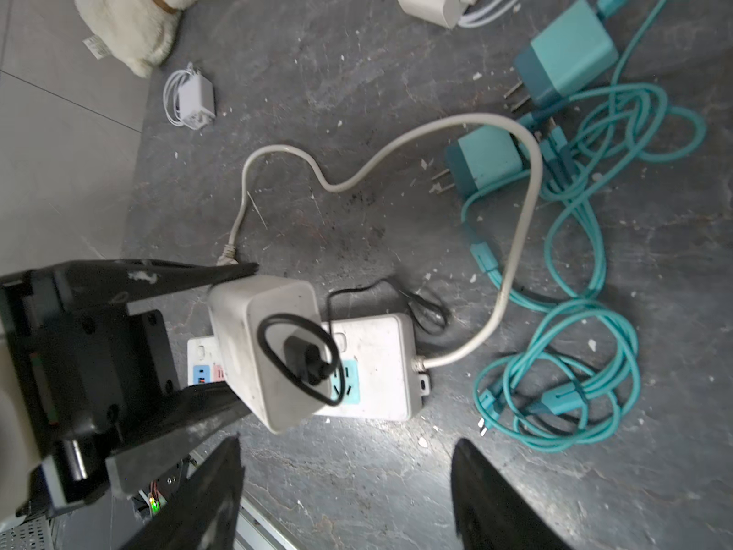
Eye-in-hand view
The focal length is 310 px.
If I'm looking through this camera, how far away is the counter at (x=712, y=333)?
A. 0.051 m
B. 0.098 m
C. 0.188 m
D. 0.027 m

C

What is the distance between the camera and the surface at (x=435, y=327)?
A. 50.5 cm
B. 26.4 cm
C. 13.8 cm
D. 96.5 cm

B

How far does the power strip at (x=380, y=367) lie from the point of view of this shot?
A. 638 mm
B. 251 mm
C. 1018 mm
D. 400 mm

B

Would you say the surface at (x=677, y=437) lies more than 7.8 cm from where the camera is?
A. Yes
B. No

A

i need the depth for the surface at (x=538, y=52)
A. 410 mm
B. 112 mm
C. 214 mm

C

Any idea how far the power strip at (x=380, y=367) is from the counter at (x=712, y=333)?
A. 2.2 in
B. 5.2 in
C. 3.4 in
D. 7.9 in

D

